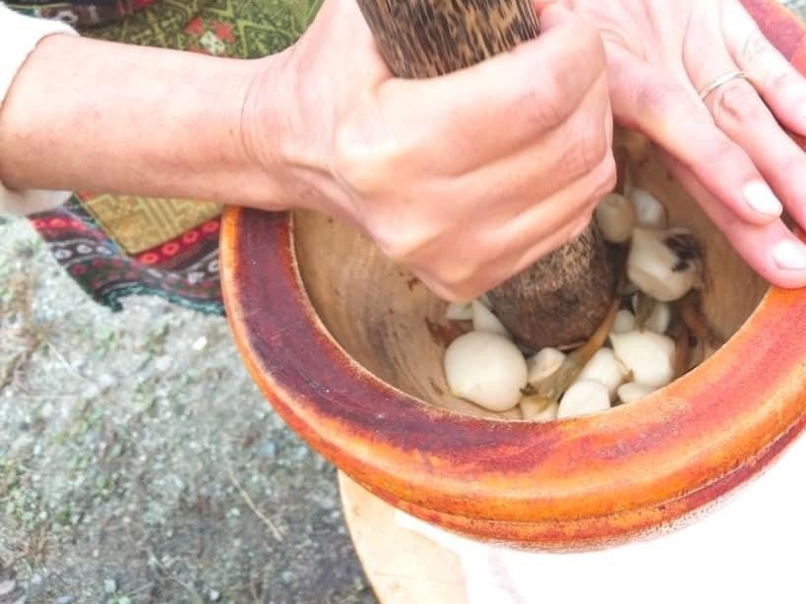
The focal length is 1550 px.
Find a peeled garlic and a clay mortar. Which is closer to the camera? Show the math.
Peeled garlic: at (485, 370), depth ≈ 57.3 cm
Clay mortar: at (561, 468), depth ≈ 46.4 cm
Depths: 46.4 < 57.3
Closer: clay mortar
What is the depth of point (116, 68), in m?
0.526
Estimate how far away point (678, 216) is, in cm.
61.0
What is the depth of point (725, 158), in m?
0.516
